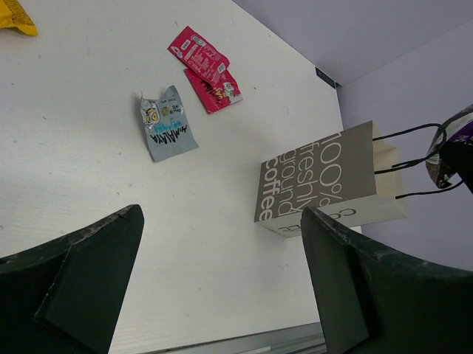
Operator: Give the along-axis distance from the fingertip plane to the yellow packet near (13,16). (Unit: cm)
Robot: 27.2 cm forward.
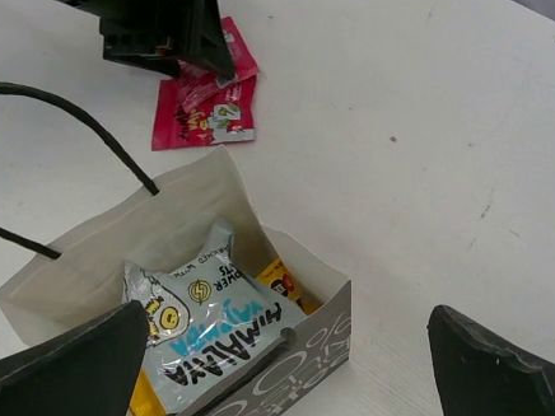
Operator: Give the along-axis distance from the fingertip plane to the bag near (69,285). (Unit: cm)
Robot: 6.7 cm forward.
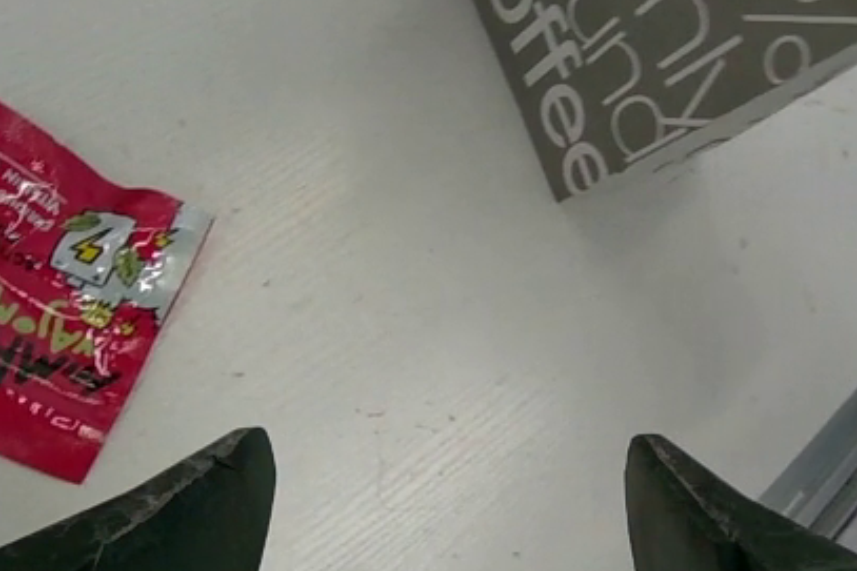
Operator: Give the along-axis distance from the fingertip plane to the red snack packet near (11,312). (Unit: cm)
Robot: 10.7 cm forward.
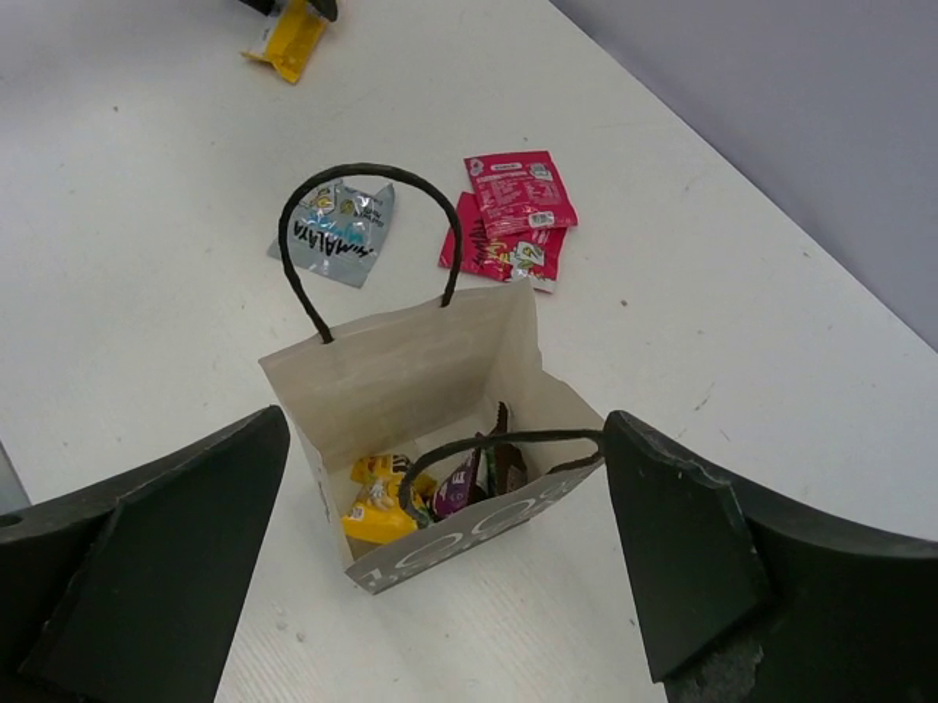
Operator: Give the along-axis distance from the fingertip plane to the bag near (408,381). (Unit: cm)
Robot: 11.6 cm forward.
